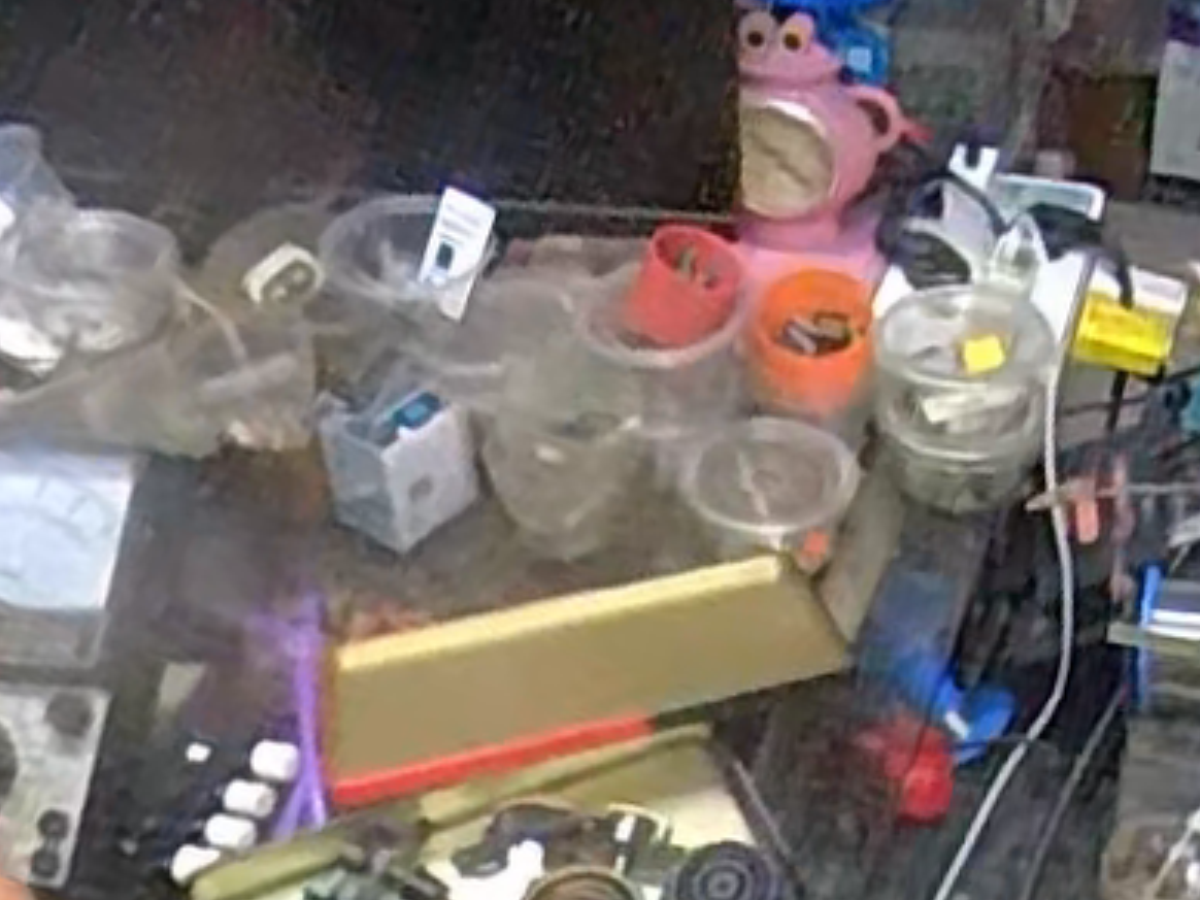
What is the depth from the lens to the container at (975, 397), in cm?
86.6
